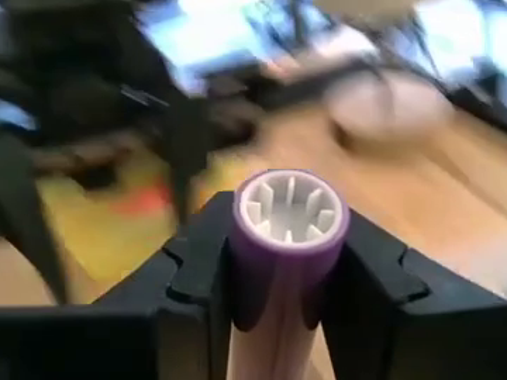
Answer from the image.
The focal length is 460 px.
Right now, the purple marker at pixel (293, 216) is 0.030 meters from the gripper tips.
